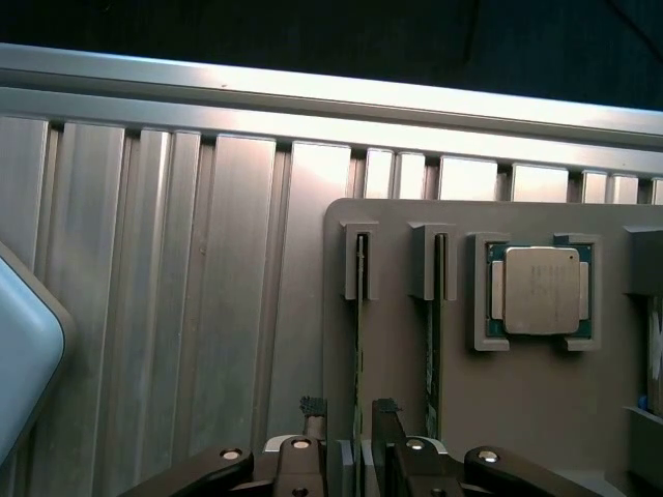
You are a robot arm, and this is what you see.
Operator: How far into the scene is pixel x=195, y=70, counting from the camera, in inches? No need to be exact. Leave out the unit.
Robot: 8
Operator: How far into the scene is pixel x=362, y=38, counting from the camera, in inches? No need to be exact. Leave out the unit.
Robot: 43
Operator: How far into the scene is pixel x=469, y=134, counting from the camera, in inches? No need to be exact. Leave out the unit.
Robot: 9
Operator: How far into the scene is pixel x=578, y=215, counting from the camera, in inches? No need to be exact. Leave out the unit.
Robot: 8
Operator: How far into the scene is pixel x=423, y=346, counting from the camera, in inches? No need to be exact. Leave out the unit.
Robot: 8
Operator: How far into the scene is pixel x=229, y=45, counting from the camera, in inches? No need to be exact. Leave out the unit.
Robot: 42
